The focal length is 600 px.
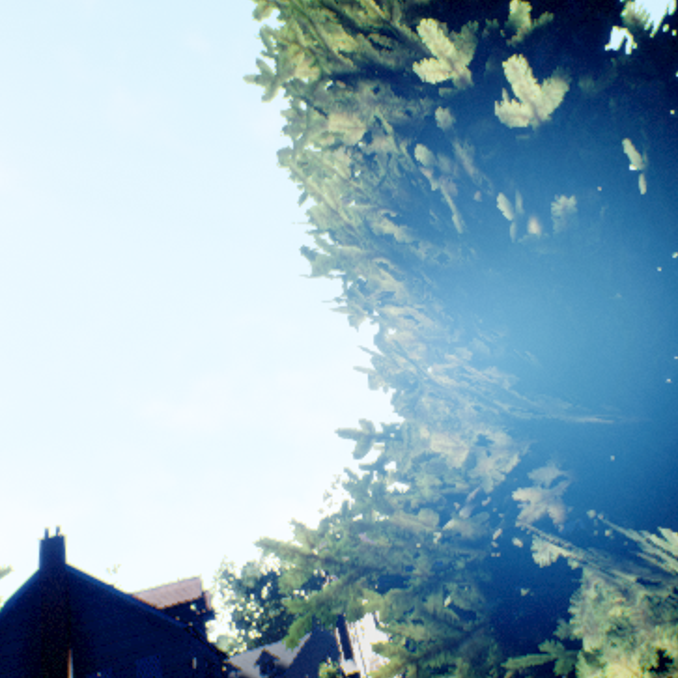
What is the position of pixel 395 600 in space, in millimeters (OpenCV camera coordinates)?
(357, 1601, 3593)

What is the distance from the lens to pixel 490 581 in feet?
12.4

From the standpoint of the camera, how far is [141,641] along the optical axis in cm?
2656

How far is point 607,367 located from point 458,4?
2915 mm

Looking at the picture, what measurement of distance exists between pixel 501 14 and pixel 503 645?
14.8ft

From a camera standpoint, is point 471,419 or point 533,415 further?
point 471,419

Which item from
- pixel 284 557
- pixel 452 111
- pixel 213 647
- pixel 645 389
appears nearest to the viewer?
pixel 645 389

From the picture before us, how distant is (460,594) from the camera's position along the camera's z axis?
3.66 metres

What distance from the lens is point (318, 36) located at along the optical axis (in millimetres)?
4482

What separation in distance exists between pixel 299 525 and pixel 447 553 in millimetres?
958

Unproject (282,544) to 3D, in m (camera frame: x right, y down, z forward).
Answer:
(-0.34, 1.30, 3.78)

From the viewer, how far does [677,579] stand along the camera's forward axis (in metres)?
2.50

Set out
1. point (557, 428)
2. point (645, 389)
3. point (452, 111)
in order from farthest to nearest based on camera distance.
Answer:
point (452, 111) > point (557, 428) > point (645, 389)

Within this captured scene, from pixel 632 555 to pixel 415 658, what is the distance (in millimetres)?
1687

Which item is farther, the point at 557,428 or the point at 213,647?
the point at 213,647

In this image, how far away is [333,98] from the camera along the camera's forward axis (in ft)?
15.5

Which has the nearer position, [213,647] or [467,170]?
[467,170]

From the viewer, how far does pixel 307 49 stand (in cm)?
466

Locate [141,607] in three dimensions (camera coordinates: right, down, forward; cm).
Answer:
(-877, 1212, 2727)

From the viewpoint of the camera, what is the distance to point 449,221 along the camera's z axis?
4233 mm

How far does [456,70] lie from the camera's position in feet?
12.7

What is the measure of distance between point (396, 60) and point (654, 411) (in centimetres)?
298

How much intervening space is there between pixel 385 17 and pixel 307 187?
1.41 m
